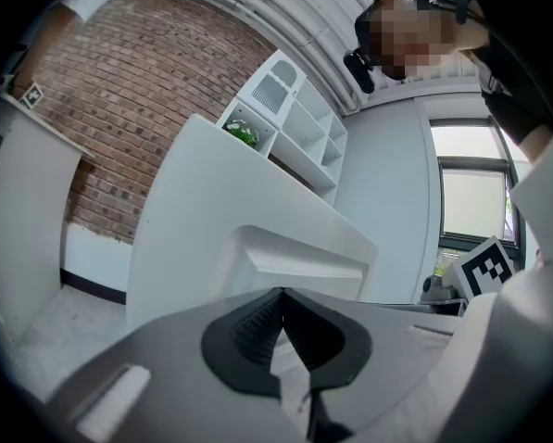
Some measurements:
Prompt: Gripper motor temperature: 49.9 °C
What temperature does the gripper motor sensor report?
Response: 49.9 °C

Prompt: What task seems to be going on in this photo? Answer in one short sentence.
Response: Someone seems to be moving a gripper over a white piece of furniture, though the exact task isn't clear.

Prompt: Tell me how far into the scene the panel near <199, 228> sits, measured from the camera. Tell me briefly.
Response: 0.086 m, roughly.

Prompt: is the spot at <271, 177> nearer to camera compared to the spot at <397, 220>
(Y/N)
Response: Y

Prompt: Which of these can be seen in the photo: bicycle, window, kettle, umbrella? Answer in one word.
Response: Window

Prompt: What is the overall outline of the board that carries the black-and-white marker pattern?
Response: Roughly square

